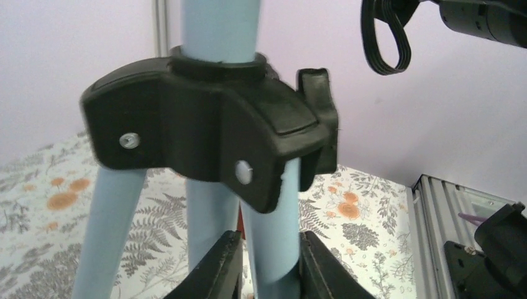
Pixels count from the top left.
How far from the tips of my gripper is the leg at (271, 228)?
The leg at (271, 228) is located 15 mm from the end effector's fingertips.
